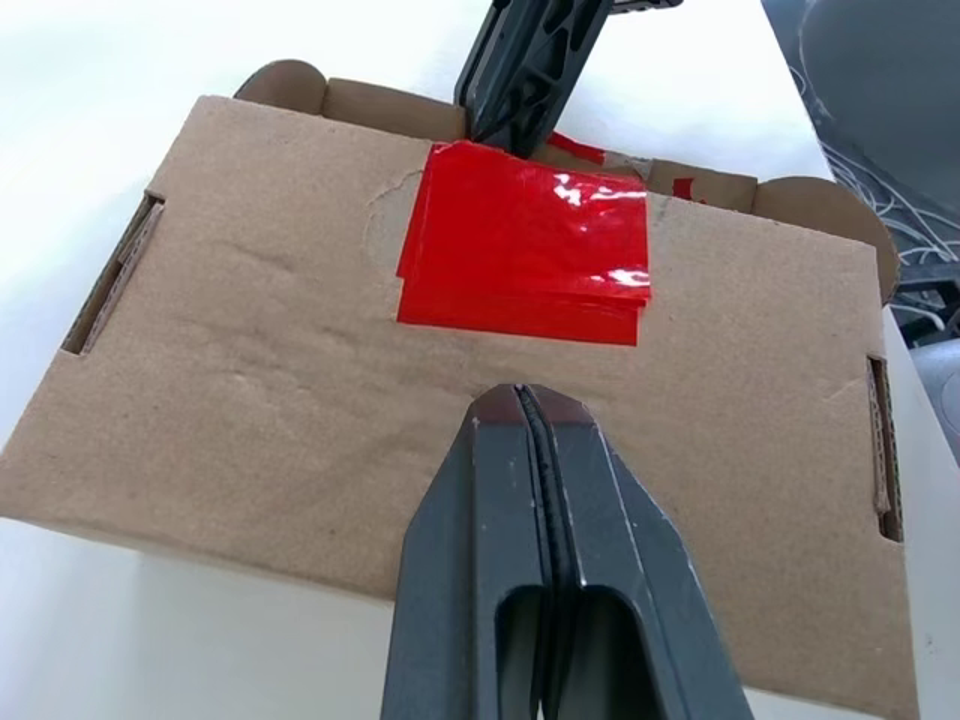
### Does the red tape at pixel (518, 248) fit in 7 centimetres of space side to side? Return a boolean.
true

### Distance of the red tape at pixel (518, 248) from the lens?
Close to 11.7 centimetres.

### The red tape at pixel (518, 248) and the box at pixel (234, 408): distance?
It's about 6.0 centimetres.

